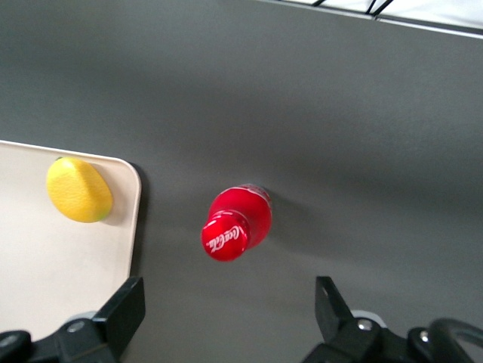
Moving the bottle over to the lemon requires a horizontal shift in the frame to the left.
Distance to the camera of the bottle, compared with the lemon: closer.
